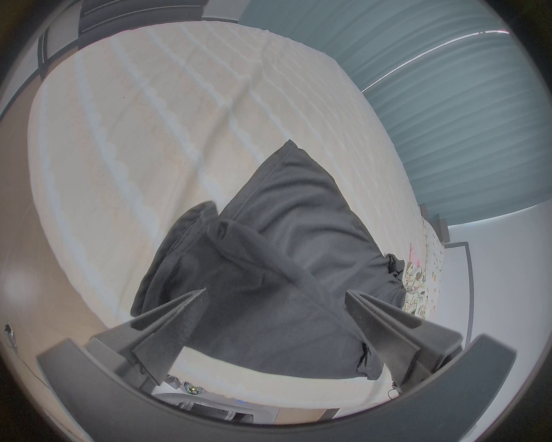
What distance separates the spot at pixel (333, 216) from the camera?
Approx. 9.1 inches
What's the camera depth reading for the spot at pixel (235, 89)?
Approx. 7.2 inches
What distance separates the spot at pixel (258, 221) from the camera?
Approx. 6.4 inches
